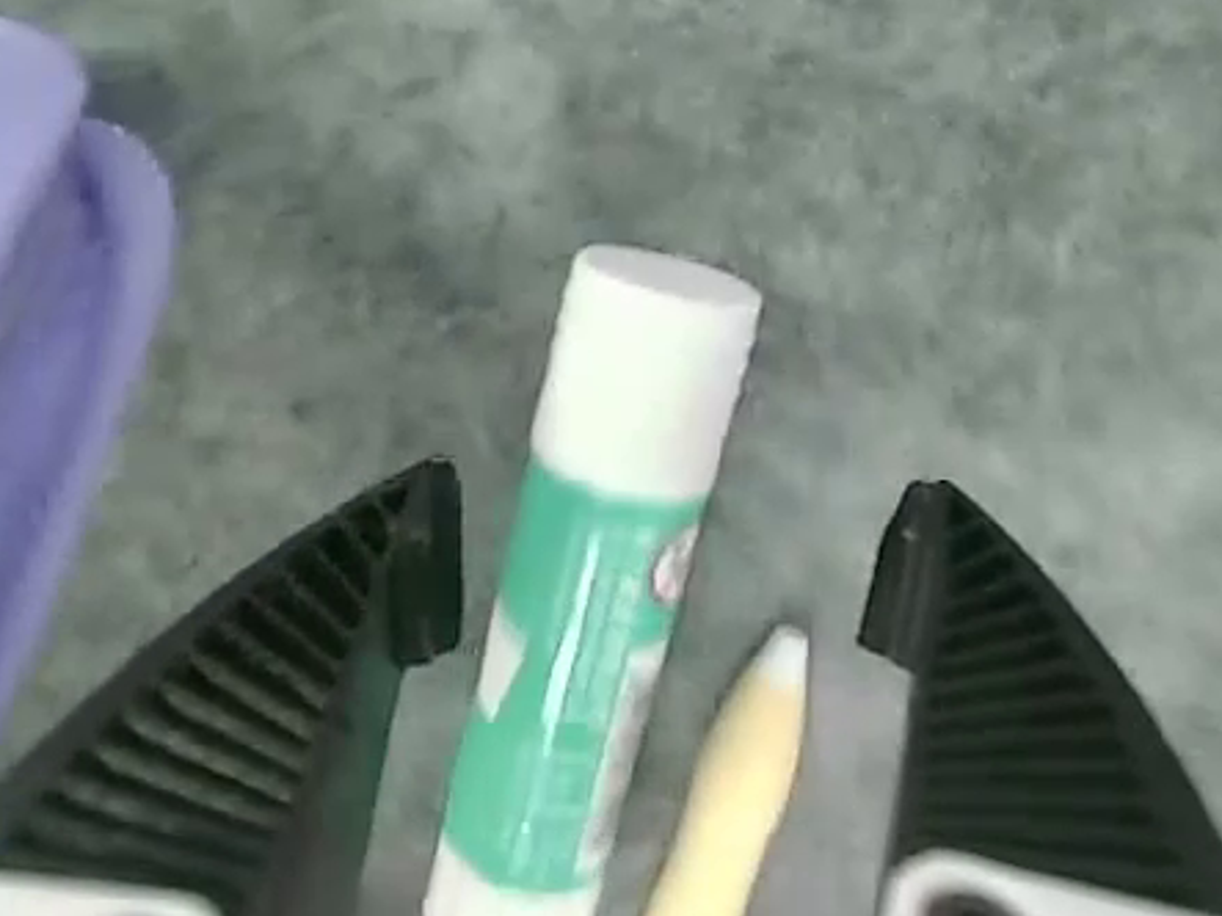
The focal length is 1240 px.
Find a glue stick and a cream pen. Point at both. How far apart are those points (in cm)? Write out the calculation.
Glue stick: at (602, 611), depth ≈ 12.6 cm
Cream pen: at (724, 818), depth ≈ 14.0 cm
Difference across the image ≈ 3.0 cm
Depth difference = 14.0 - 12.6 = 1.4 cm
Straight-line distance = sqrt(difference across the image^2 + depth difference^2) = sqrt(3.0^2 + 1.4^2) = 3.3 cm
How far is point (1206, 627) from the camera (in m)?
0.138
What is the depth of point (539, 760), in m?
0.130
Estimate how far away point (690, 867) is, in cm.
14.1
